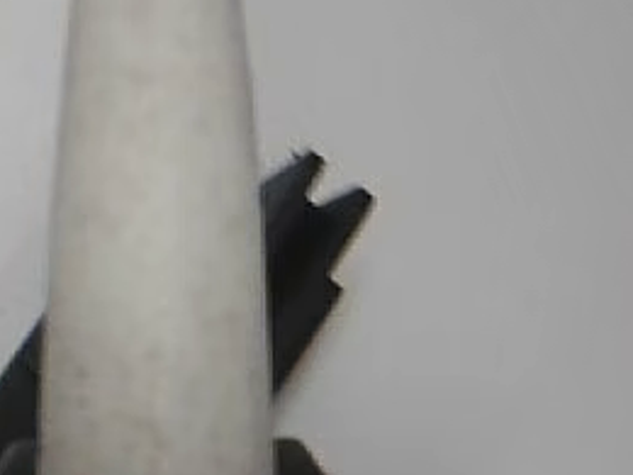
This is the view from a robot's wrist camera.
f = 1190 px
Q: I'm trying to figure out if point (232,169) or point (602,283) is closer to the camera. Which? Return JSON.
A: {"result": "point (232,169)"}
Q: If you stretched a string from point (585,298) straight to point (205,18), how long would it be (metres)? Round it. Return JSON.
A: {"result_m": 0.35}
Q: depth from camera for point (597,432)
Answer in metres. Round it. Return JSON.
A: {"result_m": 0.43}
